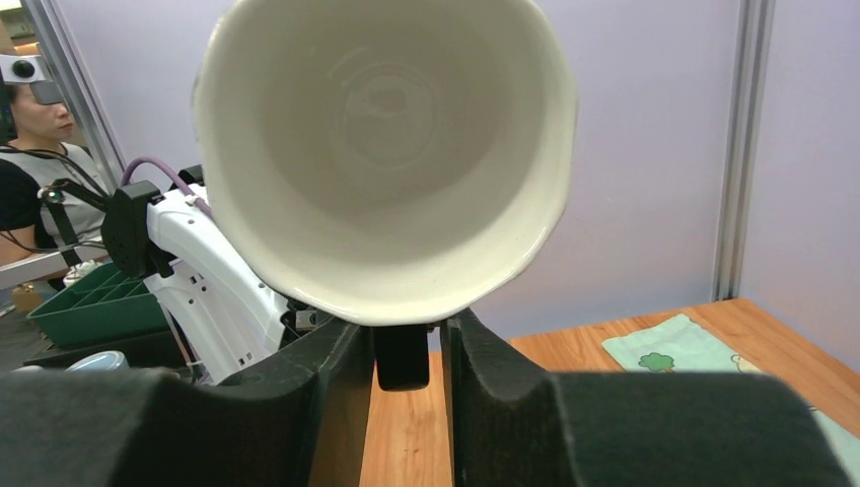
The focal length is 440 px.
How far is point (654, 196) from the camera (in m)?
0.763
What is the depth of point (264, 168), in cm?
10.8
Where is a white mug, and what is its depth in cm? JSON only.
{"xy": [386, 107], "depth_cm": 13.2}
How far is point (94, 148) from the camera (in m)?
0.675
